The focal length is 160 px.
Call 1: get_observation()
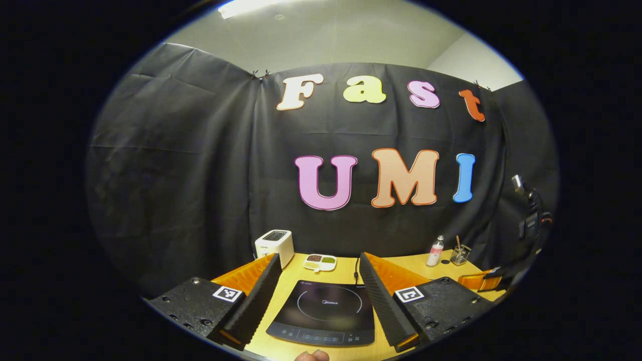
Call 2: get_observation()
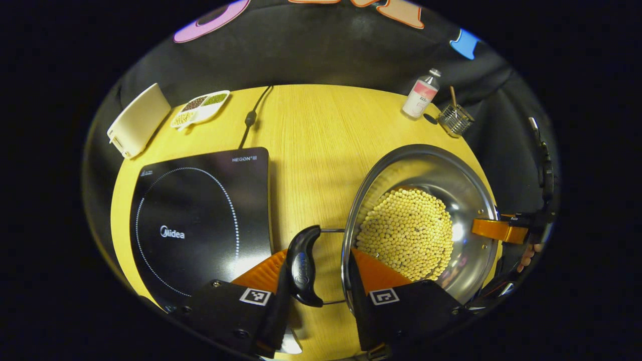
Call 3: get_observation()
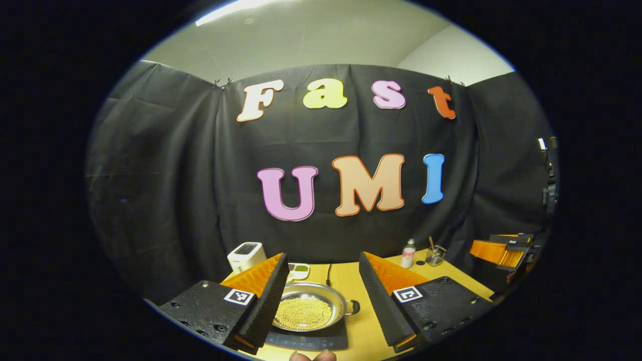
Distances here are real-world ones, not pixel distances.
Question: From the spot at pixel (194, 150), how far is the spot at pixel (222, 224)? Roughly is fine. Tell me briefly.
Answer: About 20 inches apart.

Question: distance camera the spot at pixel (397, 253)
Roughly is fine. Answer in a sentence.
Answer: It's 30 inches away.

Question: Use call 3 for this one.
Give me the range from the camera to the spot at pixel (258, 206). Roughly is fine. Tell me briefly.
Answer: About 31 inches from the camera.

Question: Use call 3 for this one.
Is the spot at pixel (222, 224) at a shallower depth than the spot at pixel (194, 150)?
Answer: no

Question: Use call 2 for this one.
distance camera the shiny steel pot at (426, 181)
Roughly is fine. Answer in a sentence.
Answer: Its depth is about 8 inches.

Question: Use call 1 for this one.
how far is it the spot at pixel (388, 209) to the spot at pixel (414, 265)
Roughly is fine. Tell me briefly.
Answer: Roughly 15 inches.

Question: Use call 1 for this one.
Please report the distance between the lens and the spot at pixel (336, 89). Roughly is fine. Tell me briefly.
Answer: Roughly 30 inches from the viewpoint.

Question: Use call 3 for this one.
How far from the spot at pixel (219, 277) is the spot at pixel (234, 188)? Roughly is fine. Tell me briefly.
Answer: 24 inches

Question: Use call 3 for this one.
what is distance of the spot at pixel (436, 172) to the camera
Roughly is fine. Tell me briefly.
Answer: Approximately 28 inches.

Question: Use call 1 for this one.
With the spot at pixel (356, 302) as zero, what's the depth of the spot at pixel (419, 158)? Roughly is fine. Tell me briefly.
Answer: Estimated 12 inches.

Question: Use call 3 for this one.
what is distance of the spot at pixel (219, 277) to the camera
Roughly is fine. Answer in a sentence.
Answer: It's 24 inches away.

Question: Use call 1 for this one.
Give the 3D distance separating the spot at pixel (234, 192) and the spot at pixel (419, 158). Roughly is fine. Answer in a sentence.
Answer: They're about 38 inches apart.

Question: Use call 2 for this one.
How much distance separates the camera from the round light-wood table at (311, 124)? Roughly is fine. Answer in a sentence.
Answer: It's 12 inches away.

